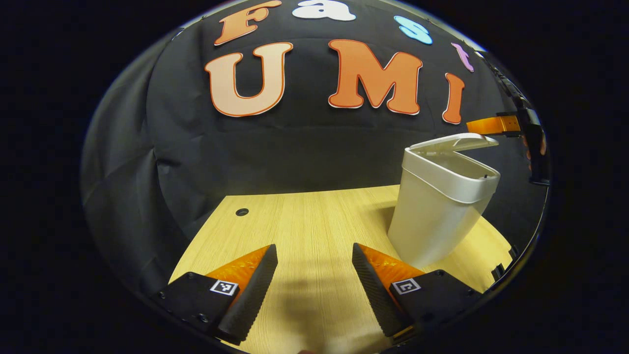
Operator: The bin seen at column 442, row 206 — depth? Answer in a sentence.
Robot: The distance between the camera and the bin seen at column 442, row 206 comes out to 19.5 centimetres.
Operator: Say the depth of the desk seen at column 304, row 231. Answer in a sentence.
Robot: The camera sees the desk seen at column 304, row 231 at a depth of 45.6 centimetres.
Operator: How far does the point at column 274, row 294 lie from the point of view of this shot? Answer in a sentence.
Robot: In camera coordinates, the point at column 274, row 294 has a depth of 25.4 centimetres.
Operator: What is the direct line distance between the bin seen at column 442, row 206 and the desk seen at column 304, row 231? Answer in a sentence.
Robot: A string stretched from the bin seen at column 442, row 206 to the desk seen at column 304, row 231 would measure 37.9 centimetres.
